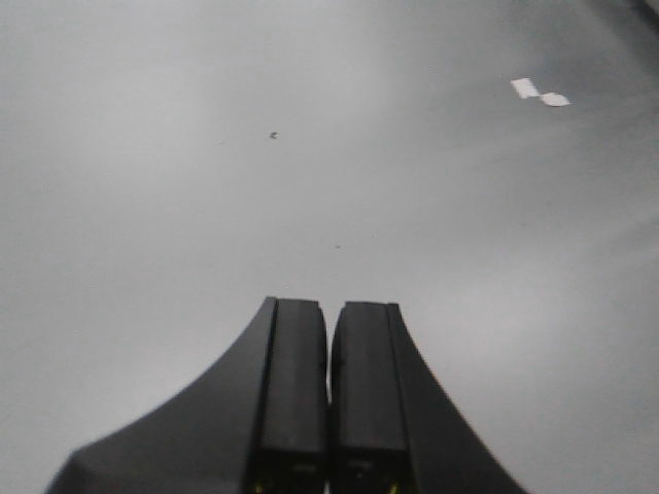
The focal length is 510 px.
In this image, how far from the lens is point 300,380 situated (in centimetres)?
8.7

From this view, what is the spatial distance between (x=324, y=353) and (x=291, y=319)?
1.1 cm

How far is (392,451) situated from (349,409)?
1.1 cm

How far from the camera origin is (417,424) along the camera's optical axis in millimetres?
77

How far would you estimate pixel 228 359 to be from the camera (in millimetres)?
88

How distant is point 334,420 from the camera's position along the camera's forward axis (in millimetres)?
80

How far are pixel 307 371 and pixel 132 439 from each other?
0.107 ft

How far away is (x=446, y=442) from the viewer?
73 mm

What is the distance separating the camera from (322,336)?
9.8 cm

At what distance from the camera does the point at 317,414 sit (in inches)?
3.15

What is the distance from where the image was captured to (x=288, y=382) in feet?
0.28

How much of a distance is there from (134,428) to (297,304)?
0.04m

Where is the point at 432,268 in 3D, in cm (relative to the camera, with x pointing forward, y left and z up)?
(114.9, -26.3, -10.6)

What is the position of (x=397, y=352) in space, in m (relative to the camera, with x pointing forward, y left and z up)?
(0.093, -0.015, -0.024)

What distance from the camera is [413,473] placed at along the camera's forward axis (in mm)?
64

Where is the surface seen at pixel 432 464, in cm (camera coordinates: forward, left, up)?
(6.6, -1.5, -3.1)

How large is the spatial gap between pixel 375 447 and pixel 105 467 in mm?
36
